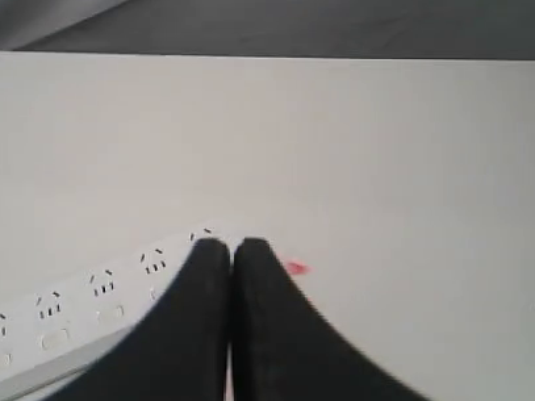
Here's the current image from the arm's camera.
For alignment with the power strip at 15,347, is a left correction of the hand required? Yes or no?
yes

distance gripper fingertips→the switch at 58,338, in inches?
15.3 inches

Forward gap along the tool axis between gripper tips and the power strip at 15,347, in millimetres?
291 millimetres

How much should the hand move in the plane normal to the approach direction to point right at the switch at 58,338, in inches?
left: 4.6 inches, then down: 9.0 inches

